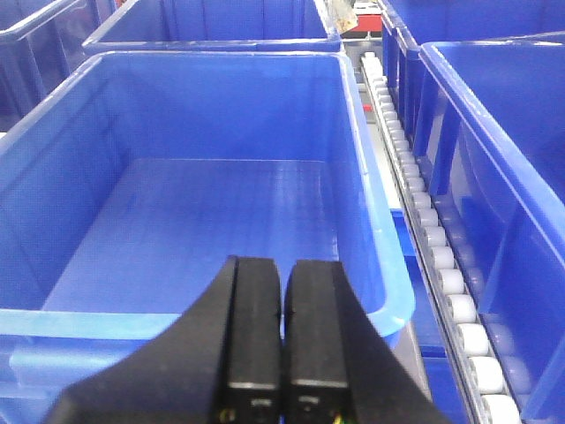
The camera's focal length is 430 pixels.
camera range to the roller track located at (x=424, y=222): 0.555 m
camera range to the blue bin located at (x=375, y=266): 0.268 m
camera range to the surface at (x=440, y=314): 0.461 m
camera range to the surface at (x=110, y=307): 0.425 m
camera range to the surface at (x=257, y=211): 0.545 m
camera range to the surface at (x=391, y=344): 0.235 m
